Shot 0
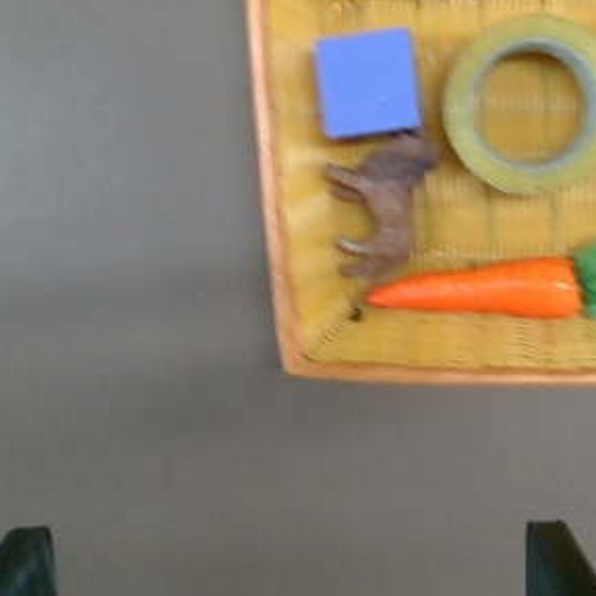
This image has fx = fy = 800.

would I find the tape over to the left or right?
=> Right
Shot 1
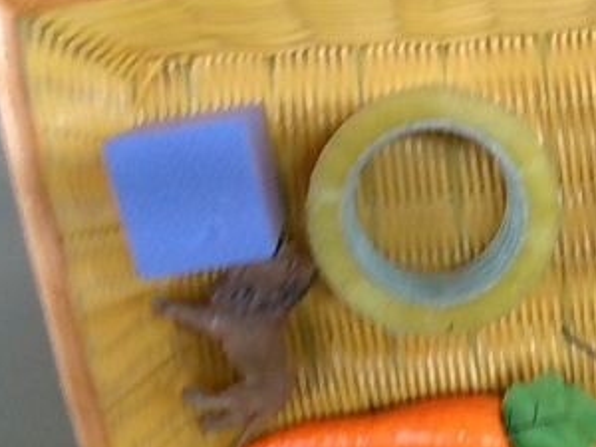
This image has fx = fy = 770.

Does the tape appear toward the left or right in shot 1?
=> Right
